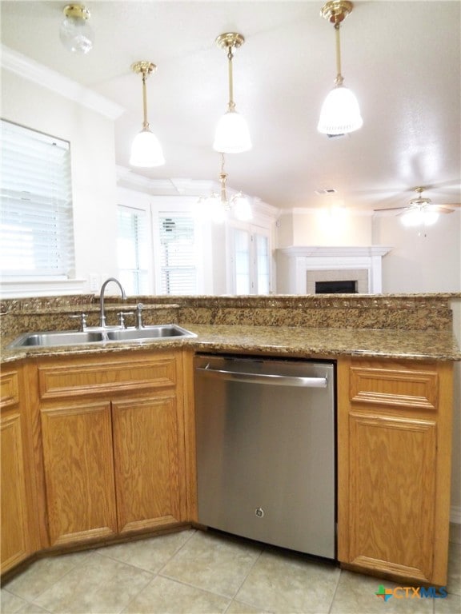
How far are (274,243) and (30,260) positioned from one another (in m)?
4.80

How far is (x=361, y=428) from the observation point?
1.43m

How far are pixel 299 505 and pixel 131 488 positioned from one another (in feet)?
2.40

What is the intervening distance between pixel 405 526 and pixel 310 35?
227 centimetres

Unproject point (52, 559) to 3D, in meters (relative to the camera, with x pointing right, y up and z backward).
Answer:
(-0.76, -1.08, -1.62)

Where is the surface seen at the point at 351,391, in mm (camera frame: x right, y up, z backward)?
(458, -319, -1431)

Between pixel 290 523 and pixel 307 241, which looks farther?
pixel 307 241

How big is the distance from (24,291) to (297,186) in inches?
151

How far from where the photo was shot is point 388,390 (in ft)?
4.53

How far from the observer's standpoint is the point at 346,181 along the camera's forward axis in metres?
4.82

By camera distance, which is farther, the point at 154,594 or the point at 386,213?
the point at 386,213

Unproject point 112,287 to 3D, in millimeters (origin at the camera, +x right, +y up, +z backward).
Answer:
(-907, 151, -2906)

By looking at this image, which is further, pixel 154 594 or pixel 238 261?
pixel 238 261

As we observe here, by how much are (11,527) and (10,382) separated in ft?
1.87

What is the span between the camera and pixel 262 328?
82.0 inches

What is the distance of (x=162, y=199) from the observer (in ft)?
15.5

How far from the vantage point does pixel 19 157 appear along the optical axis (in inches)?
86.0

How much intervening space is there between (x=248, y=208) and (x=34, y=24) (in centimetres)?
226

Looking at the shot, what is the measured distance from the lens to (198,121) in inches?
115

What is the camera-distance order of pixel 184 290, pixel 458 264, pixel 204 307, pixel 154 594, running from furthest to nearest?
pixel 458 264 → pixel 184 290 → pixel 204 307 → pixel 154 594

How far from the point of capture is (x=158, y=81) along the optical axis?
7.66ft

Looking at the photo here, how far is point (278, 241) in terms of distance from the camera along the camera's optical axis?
263 inches

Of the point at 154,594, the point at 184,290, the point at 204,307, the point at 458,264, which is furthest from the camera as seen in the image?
the point at 458,264
